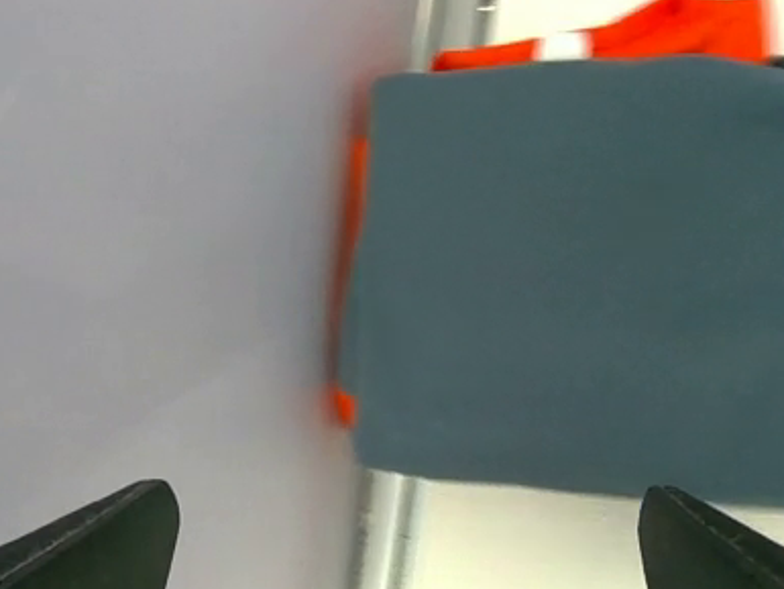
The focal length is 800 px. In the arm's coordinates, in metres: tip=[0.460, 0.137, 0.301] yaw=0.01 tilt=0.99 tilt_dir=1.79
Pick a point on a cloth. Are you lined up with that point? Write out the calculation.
Cloth: at (677, 274)
Going straight down, the gripper lands at: (578, 482)
Offset right in the image ≈ 0.046 m
Offset up in the image ≈ 0.092 m
Image right, in the arm's axes = (cos(yaw), sin(yaw)) = (cos(0.01), sin(0.01)) = (1.000, 0.010)
Image up, in the arm's axes = (-sin(yaw), cos(yaw)) = (-0.010, 1.000)
Move = offset right · image right + offset up · image up = 0.046 · (1.000, 0.010) + 0.092 · (-0.010, 1.000) = (0.045, 0.092) m
Goal = tip + move = (0.460, 0.137) + (0.045, 0.092) = (0.505, 0.229) m
Length of the move = √(0.045² + 0.092²) = 0.102 m
Lined up (within 0.02 m)? 0.102 ≥ 0.02, so no
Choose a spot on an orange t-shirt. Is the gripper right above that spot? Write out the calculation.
Orange t-shirt: at (681, 23)
Going straight down, the gripper lands at: (578, 482)
Offset right in the image ≈ 0.051 m
Offset up in the image ≈ 0.225 m
Image right, in the arm's axes = (cos(yaw), sin(yaw)) = (cos(0.01), sin(0.01)) = (1.000, 0.010)
Image up, in the arm's axes = (-sin(yaw), cos(yaw)) = (-0.010, 1.000)
Move = offset right · image right + offset up · image up = 0.051 · (1.000, 0.010) + 0.225 · (-0.010, 1.000) = (0.049, 0.226) m
Goal = tip + move = (0.460, 0.137) + (0.049, 0.226) = (0.509, 0.363) m
Length of the move = √(0.049² + 0.226²) = 0.231 m
Lined up (within 0.02 m)? 0.231 ≥ 0.02, so no
